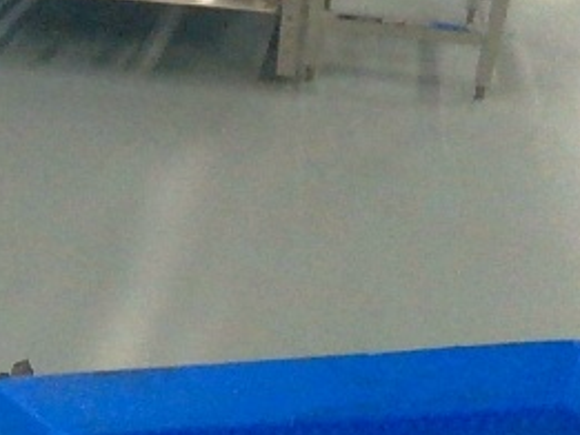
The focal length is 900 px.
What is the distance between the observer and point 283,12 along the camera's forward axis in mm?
2407

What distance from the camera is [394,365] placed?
69mm

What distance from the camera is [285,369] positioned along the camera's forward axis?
68 millimetres

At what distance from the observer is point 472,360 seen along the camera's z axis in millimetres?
70
